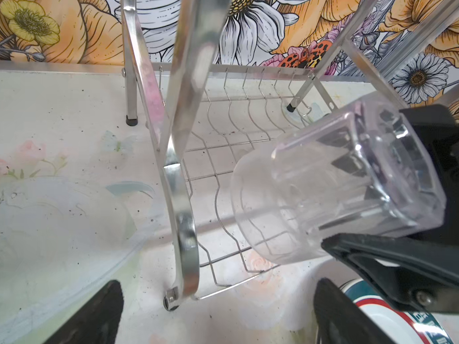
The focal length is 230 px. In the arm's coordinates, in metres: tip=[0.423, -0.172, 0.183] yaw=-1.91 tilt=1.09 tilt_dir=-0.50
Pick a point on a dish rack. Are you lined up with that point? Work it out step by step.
Dish rack: at (182, 180)
Going straight down, the gripper lands at: (168, 317)
Gap right in the image ≈ -0.017 m (as if seen from straight overhead; perspective puts the point's pixel right of the landing spot)
Gap up in the image ≈ 0.059 m
Image right, in the arm's axes = (cos(yaw), sin(yaw)) = (cos(-1.91), sin(-1.91)) = (-0.333, -0.943)
Image up, in the arm's axes = (-sin(yaw), cos(yaw)) = (0.943, -0.333)
Move = gap right × image right + gap up × image up = -0.017 × (-0.333, -0.943) + 0.059 × (0.943, -0.333) = (0.061, -0.004) m
Target = tip + move = (0.423, -0.172) + (0.061, -0.004) = (0.484, -0.176) m
Distance to move = √(0.061² + (-0.004)²) = 0.061 m
Lined up (within 0.02 m)? 0.061 ≥ 0.02, so no
